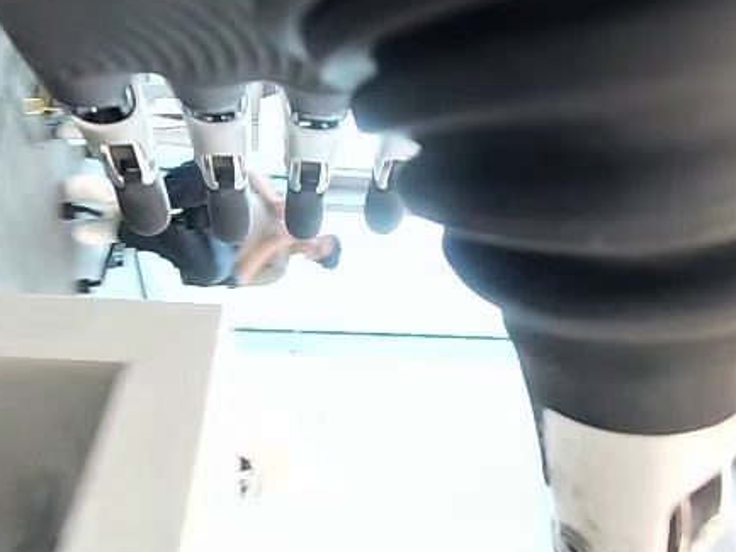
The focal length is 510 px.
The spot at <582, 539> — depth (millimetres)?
93
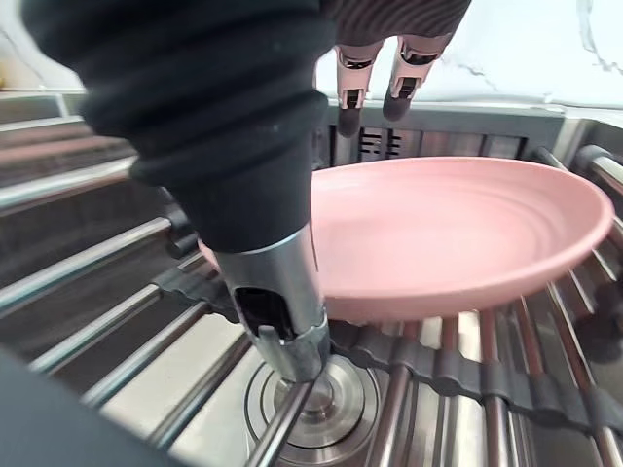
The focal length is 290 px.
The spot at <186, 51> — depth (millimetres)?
35
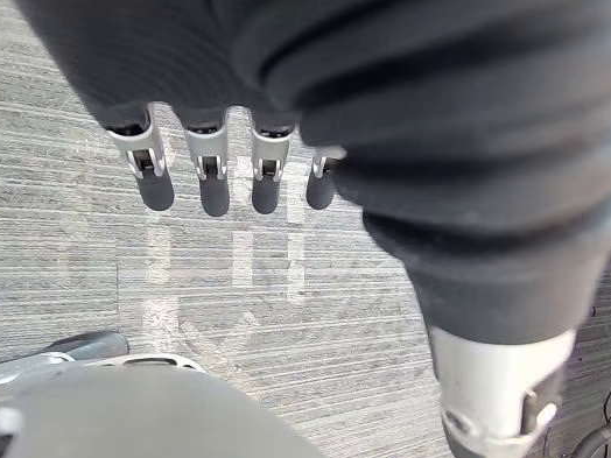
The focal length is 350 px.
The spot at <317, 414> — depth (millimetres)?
727
